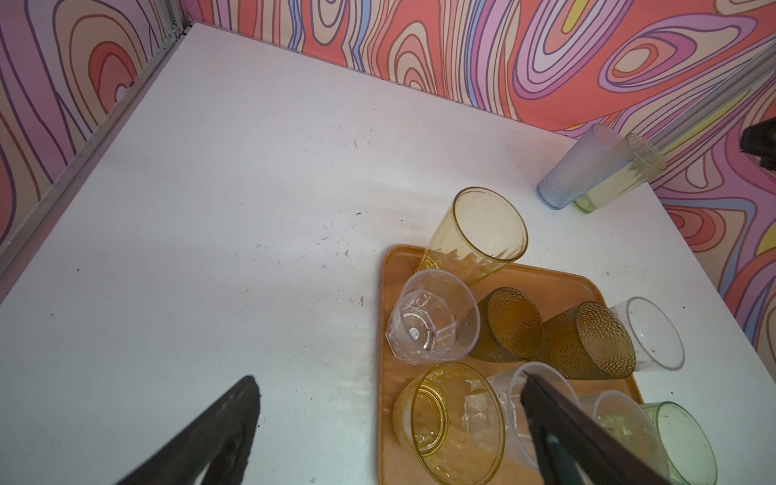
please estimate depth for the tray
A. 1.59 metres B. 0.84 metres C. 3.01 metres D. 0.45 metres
D.
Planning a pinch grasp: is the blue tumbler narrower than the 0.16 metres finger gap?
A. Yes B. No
A.
